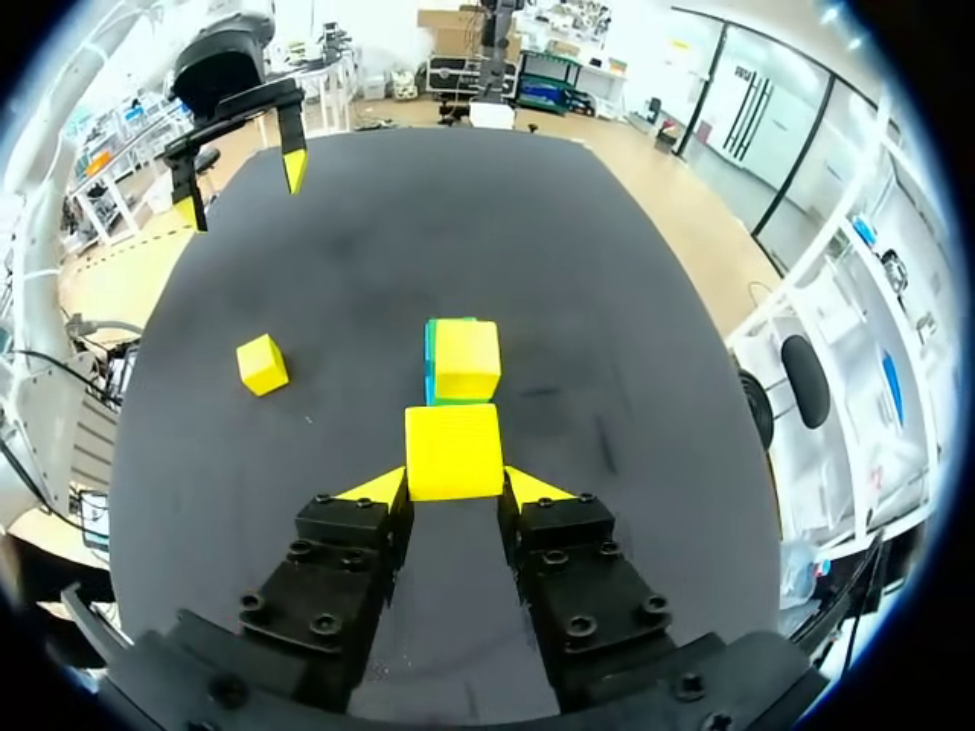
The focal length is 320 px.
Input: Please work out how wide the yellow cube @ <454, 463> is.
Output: 3.1 cm
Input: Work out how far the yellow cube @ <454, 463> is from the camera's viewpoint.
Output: 9.7 cm
